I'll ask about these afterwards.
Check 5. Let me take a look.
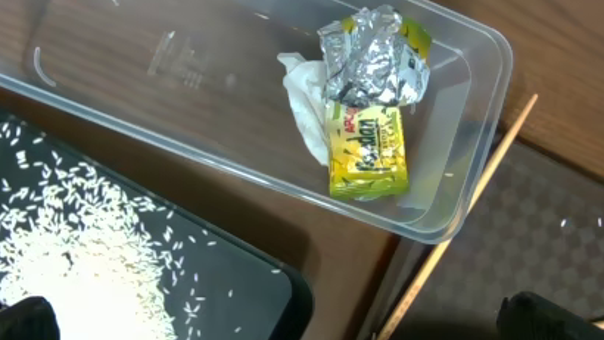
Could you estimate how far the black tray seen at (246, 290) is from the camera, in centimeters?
34.9 centimeters
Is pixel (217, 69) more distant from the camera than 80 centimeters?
no
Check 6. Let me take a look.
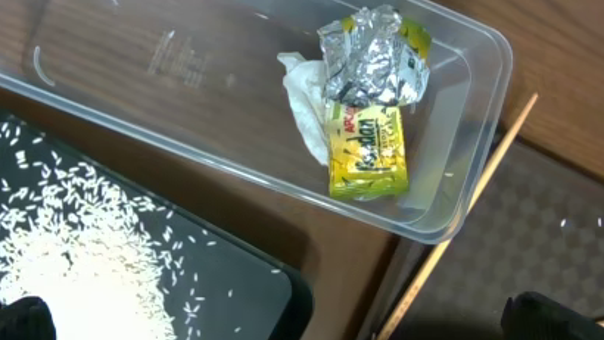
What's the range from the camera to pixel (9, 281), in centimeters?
32.5 centimeters
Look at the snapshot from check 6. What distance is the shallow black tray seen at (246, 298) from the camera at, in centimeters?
34.9 centimeters
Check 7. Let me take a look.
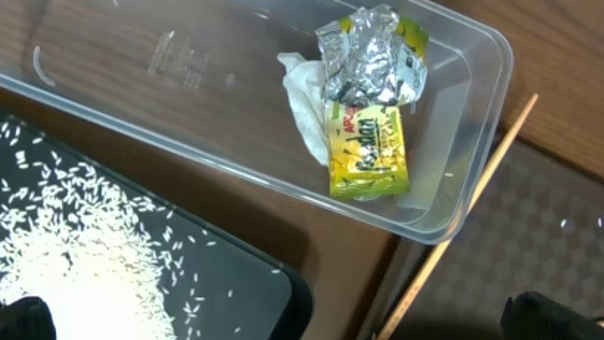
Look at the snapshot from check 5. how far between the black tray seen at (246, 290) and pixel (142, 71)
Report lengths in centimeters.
17.8 centimeters
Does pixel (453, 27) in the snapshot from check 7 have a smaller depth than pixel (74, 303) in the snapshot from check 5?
yes
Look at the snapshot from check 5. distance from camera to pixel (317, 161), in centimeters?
36.1 centimeters
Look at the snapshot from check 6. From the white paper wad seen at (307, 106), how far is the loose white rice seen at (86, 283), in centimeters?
20.0 centimeters
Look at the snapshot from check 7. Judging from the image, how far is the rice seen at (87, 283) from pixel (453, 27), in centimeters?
29.6 centimeters
